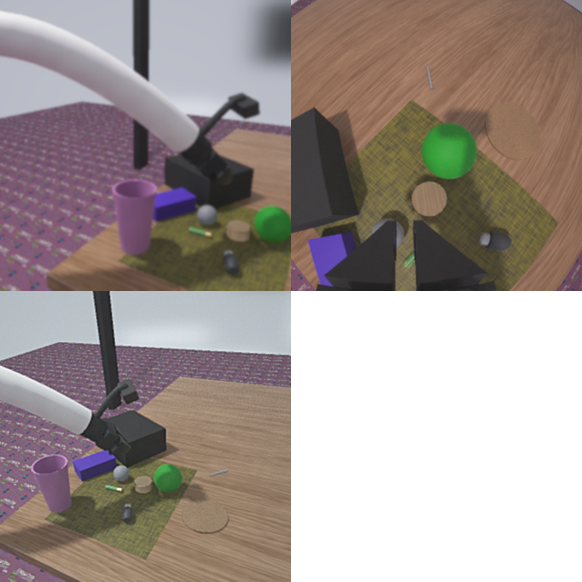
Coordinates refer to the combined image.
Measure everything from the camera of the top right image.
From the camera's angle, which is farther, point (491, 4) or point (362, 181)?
point (491, 4)

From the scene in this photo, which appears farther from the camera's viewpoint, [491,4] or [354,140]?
[491,4]

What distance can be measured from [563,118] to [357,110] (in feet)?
1.215

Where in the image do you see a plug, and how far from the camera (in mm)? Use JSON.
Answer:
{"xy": [495, 240], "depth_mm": 194}

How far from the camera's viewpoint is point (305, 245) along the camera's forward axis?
0.195 meters

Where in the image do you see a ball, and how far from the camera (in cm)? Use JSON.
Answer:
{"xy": [449, 151], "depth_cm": 18.6}

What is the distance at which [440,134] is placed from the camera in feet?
0.636

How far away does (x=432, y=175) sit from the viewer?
24.2 centimetres

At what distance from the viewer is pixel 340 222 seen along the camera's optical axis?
213 millimetres

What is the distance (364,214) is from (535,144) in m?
0.273

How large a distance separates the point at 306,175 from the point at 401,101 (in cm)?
18.1

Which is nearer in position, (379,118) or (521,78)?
(379,118)

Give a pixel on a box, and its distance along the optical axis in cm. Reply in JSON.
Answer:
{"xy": [294, 179], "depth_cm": 15.7}

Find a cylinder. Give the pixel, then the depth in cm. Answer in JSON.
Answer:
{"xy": [429, 198], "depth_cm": 21.1}

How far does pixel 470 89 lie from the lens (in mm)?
294

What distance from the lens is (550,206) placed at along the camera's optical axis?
23.2 centimetres

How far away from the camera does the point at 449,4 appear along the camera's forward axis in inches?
15.76

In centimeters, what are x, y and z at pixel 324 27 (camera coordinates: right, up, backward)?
(-29.6, 34.7, -37.4)

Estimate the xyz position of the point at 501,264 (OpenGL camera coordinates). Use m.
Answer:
(0.097, -0.158, -0.203)

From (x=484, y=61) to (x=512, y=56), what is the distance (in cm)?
7.1

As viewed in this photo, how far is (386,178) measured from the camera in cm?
23.8
